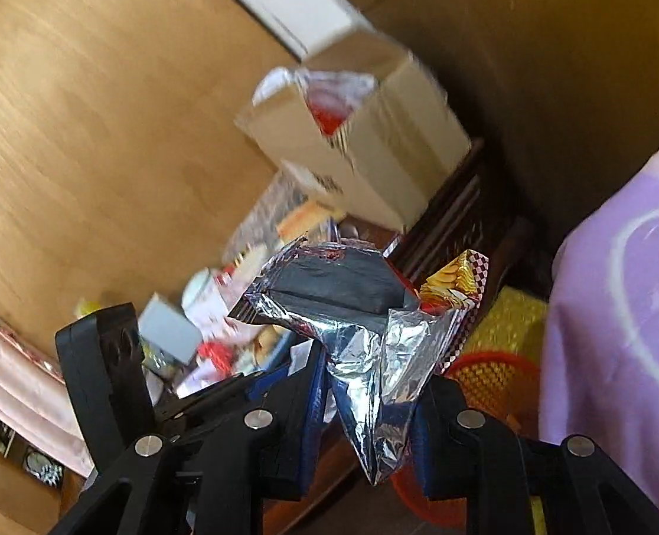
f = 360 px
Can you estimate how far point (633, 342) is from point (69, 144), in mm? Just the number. 984
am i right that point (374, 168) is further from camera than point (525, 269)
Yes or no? No.
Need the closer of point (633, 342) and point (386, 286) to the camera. point (386, 286)
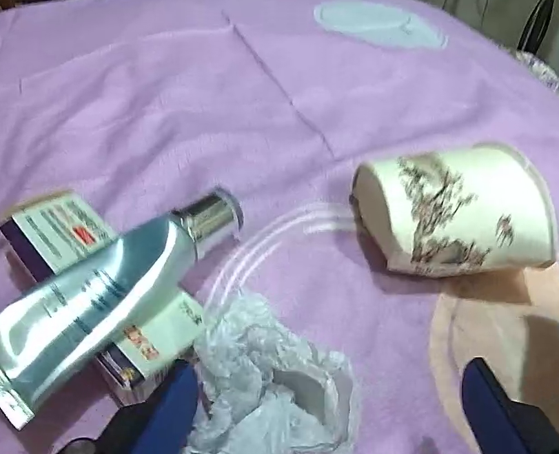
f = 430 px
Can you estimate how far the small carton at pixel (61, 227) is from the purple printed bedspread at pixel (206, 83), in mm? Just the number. 170
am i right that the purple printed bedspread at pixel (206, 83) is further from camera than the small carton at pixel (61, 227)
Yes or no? Yes.
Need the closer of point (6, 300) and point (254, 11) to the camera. point (6, 300)
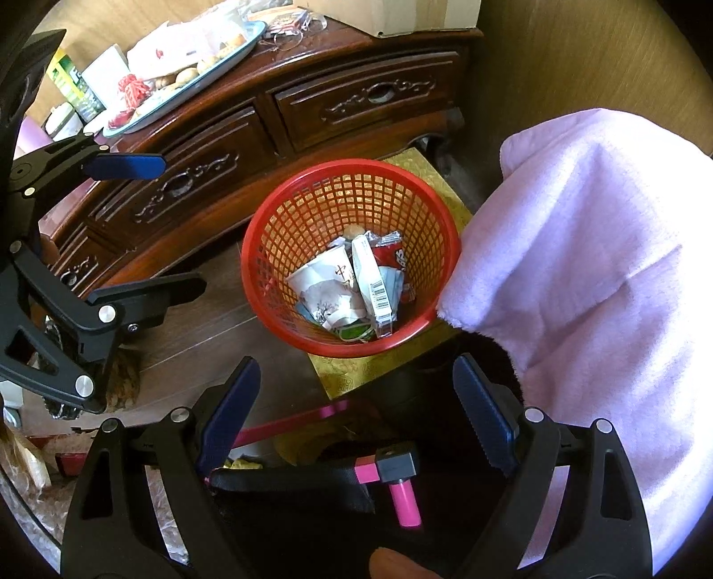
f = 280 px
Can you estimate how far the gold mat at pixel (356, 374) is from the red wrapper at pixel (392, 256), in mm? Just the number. 180
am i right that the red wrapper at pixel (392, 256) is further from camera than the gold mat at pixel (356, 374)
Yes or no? No.
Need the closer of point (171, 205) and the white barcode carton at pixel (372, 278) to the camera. white barcode carton at pixel (372, 278)
